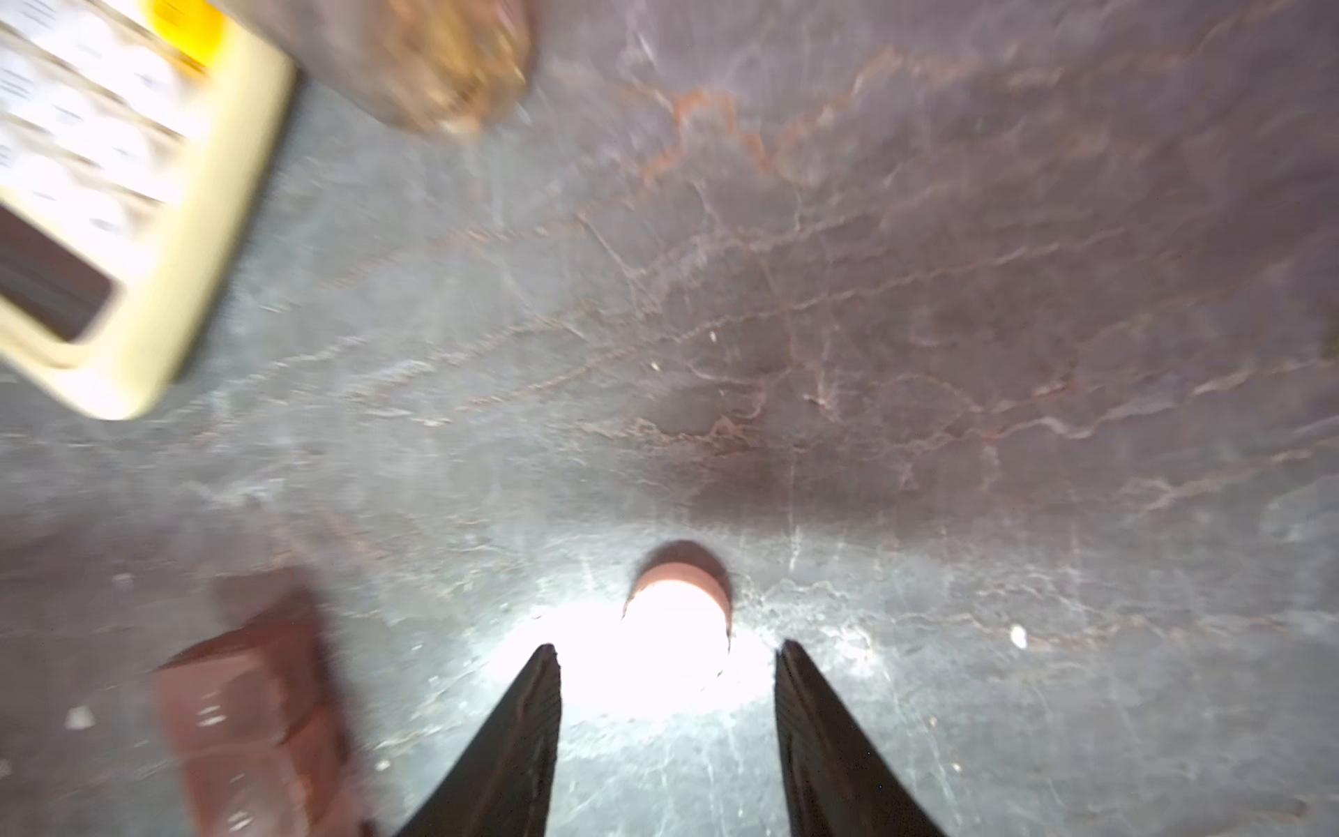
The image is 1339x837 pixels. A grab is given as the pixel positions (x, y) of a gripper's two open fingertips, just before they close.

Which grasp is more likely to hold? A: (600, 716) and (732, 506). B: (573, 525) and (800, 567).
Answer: A

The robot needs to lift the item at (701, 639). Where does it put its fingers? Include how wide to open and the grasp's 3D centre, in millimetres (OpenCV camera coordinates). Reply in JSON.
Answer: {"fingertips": [[592, 598], [766, 644]], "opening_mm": 53, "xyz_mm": [5, 59, 139]}

